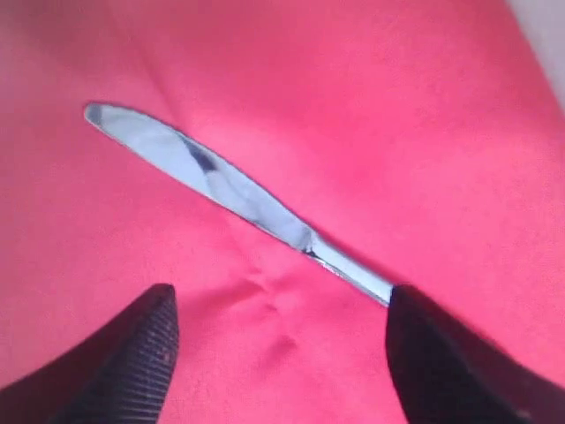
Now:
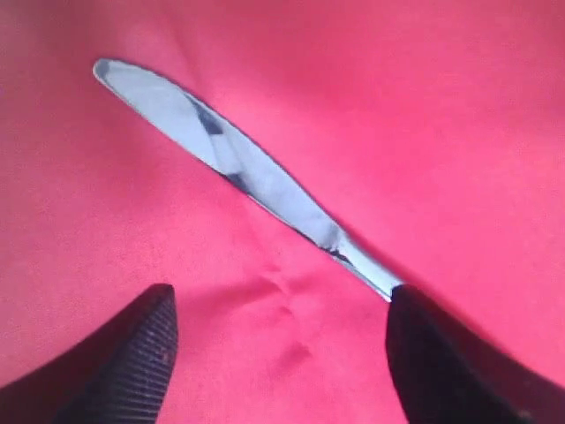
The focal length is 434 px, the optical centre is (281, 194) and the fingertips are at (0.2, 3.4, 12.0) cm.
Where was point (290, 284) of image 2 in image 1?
[272, 283]
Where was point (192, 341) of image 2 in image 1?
[187, 342]
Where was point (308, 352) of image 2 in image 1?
[294, 343]
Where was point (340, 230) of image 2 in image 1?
[312, 232]
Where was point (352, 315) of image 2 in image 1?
[331, 307]
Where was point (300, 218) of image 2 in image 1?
[276, 224]
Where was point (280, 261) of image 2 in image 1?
[261, 264]
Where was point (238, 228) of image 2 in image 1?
[220, 237]
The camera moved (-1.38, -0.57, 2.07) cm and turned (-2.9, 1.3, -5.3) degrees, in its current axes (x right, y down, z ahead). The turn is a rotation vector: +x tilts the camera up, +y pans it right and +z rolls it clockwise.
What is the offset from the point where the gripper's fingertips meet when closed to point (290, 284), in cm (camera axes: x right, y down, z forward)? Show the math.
Same point in image 1: (272, 283)
Lens distortion: small
With the camera's turn undone = (272, 283) rotated by (2.9, -1.3, 5.3) degrees = (255, 259)
Disparity in x = 255 - 290 = -35 px
Pixels from centre = 255 - 281 = -26 px
Depth = (focal length * move right - pixels from centre * move ahead) / disparity = (434 * (-1.38) - (-26) * 2.07) / (-35) = (-598.92 - (-53.82)) / (-35) = -545.1 / (-35) = 15.6 cm
Right of the camera = (x - centre x) * depth / focal length = (290 - 281) * 15.6 / 434 = 0.3 cm
Down from the camera = (y - centre y) * depth / focal length = (284 - 194) * 15.6 / 434 = 3.2 cm
Offset = (right, down, depth) - fingertips = (0.3, 3.2, 15.6) - (0.2, 3.4, 12.0) = (0.1, -0.2, 3.6) cm
If I closed now, would that point be between the fingertips? no
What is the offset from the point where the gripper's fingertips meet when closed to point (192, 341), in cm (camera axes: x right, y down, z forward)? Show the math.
Same point in image 1: (187, 342)
Lens distortion: small
With the camera's turn undone = (187, 342) rotated by (2.9, -1.3, 5.3) degrees = (166, 309)
Disparity in y = 309 - 341 = -32 px
Pixels from centre = 309 - 194 = 115 px
Depth = (focal length * move down - pixels from centre * move ahead) / disparity = (434 * (-0.57) - 115 * 2.07) / (-32) = (-247.38 - 238.05) / (-32) = -485.43 / (-32) = 15.2 cm
Right of the camera = (x - centre x) * depth / focal length = (192 - 281) * 15.2 / 434 = -3.1 cm
Down from the camera = (y - centre y) * depth / focal length = (341 - 194) * 15.2 / 434 = 5.1 cm
Offset = (right, down, depth) - fingertips = (-3.1, 5.1, 15.2) - (0.2, 3.4, 12.0) = (-3.3, 1.7, 3.2) cm
If I closed now, would that point be between the fingertips? no
